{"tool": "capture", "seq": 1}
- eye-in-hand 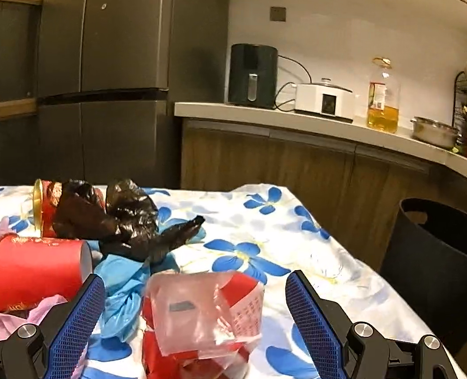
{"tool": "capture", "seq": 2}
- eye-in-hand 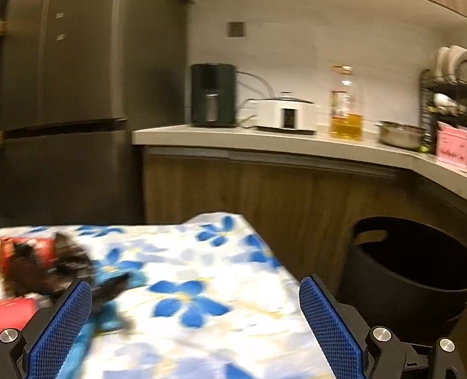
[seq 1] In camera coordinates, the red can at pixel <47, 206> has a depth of 23 cm.
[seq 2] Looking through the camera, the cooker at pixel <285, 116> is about 103 cm away.
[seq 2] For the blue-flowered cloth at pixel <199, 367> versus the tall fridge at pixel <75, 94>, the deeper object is the tall fridge.
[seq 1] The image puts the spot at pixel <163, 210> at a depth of 39 cm.
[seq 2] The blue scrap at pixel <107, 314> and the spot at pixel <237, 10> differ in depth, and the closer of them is the blue scrap at pixel <107, 314>.
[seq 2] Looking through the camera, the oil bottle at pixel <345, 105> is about 107 cm away.
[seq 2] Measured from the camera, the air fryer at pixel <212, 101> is 110 cm away.
